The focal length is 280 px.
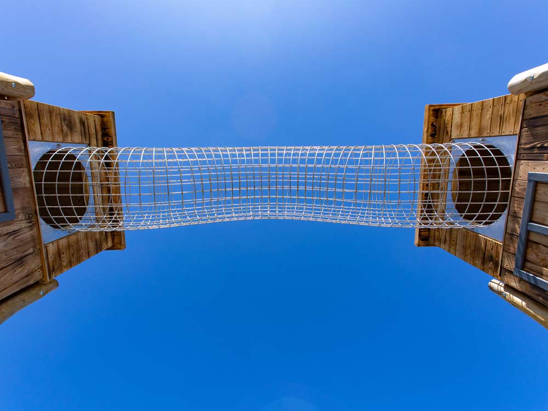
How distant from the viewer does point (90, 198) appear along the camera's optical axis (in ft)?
22.1

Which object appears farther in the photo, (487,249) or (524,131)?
(487,249)

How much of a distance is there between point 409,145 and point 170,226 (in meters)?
4.87

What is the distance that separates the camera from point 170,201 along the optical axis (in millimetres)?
5578

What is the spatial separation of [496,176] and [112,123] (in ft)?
30.4

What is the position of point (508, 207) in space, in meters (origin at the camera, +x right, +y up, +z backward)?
(3.89, -0.04, -4.65)

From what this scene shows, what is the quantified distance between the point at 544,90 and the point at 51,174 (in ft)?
31.1

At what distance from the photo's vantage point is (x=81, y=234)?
625 cm

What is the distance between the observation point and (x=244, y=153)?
233 inches

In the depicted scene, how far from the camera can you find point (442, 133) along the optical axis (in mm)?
6691

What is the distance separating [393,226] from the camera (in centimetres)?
506

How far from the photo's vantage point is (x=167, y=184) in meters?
5.41

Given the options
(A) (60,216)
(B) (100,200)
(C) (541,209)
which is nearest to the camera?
(C) (541,209)

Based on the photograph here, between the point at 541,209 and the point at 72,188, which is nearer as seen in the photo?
the point at 541,209

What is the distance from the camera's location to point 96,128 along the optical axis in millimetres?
6859

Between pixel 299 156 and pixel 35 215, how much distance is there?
4976 millimetres

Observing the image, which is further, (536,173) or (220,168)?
(220,168)

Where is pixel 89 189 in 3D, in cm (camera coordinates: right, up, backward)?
(-425, 37, -646)

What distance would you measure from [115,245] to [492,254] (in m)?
8.52

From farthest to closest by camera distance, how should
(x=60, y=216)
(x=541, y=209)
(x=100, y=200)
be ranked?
(x=100, y=200) → (x=60, y=216) → (x=541, y=209)

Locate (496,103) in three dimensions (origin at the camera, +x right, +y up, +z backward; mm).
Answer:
(4059, 1862, -5105)

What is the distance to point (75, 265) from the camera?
6094mm

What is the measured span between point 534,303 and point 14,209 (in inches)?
327
